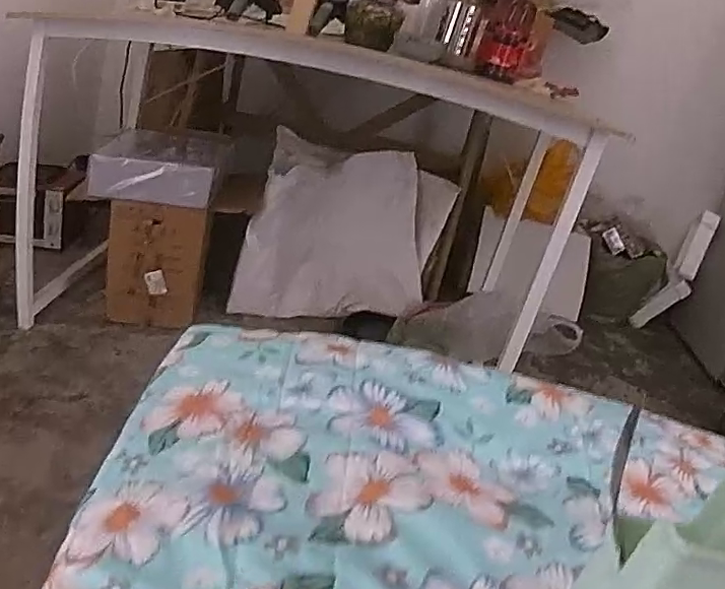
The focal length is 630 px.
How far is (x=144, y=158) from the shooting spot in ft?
4.273

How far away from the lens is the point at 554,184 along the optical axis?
1984mm

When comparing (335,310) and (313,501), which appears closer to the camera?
(313,501)

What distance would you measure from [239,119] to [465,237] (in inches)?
33.54

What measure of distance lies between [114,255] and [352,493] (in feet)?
3.904

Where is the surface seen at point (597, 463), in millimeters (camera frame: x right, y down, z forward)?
(170, 118, 417)

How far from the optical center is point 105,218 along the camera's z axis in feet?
6.245

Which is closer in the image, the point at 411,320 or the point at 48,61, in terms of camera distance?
the point at 411,320

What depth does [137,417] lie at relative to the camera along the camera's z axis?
399mm

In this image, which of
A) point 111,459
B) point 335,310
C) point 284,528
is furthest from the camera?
point 335,310

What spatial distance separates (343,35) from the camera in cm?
136.6

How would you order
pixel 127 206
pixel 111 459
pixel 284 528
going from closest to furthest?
pixel 284 528, pixel 111 459, pixel 127 206

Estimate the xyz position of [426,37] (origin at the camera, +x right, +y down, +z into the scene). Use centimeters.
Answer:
(12.9, -60.6, 136.5)

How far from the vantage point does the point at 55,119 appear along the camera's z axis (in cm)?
199.9

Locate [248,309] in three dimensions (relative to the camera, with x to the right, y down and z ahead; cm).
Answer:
(-28.7, 3.0, 156.6)

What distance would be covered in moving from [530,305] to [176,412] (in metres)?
0.897

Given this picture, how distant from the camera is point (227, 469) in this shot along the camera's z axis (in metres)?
0.346

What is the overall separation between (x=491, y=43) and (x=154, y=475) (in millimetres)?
1354

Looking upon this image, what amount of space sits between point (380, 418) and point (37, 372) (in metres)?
1.056

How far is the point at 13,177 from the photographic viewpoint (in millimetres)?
1703

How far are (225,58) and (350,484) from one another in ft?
6.262

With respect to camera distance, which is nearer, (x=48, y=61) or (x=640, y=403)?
(x=640, y=403)

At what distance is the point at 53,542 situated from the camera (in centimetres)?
81.7
